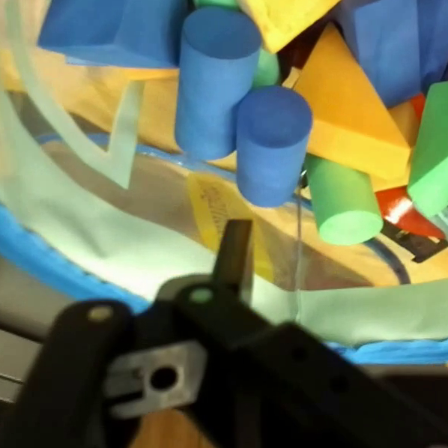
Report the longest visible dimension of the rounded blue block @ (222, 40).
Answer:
3 inches
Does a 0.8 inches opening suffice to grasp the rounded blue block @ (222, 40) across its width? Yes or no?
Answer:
No
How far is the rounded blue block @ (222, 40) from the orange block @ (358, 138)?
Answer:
3 inches
